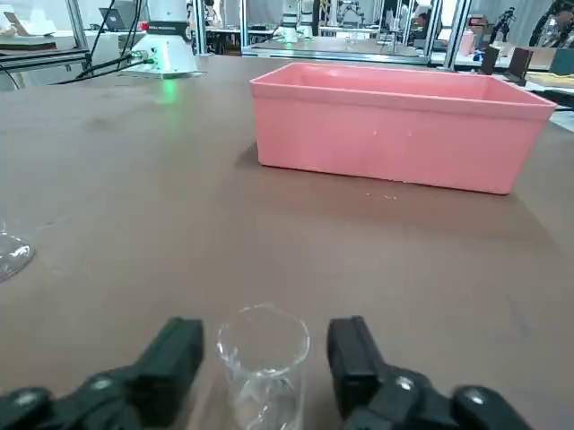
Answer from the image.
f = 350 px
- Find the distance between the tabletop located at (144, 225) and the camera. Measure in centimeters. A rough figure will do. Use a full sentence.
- The z-distance from the camera to the tabletop located at (144, 225) is 31 cm.
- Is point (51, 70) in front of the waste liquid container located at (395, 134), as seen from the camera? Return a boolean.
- false
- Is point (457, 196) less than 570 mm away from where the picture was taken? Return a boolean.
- true
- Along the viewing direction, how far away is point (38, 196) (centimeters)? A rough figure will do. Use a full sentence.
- The camera is separated from point (38, 196) by 35 cm.
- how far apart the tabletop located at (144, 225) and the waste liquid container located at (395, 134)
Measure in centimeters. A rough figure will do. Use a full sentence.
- The waste liquid container located at (395, 134) lies at a distance from the tabletop located at (144, 225) of about 27 cm.
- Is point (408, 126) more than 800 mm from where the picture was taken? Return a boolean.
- false
